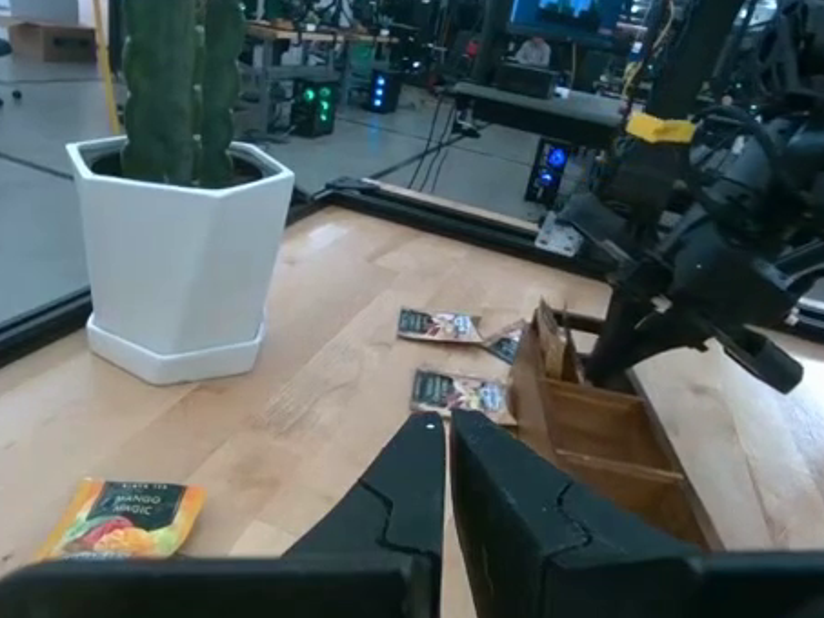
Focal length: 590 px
> Checking: how far is the small packet at [130, 518] from my camera right now (cm)? Number only.
28.4
> Determine if the small packet at [130, 518] is positioned left of the end effector. (Y/N)
Y.
> how much up/down does the arm need to go, in the gripper frame, to face the small packet at [130, 518] straight on
(Unit: cm)
down: 13.1
